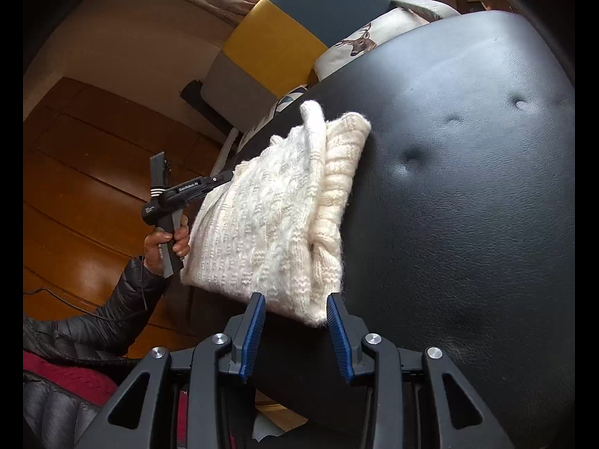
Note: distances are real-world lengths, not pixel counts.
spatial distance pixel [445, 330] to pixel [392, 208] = 4.1 inches
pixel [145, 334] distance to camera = 40.1 inches
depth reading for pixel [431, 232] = 5.0 inches
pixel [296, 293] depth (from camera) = 6.1 inches
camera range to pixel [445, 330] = 3.9 inches
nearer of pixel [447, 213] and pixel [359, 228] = pixel [447, 213]
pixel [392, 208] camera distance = 6.3 inches
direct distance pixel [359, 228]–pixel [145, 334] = 56.9 inches
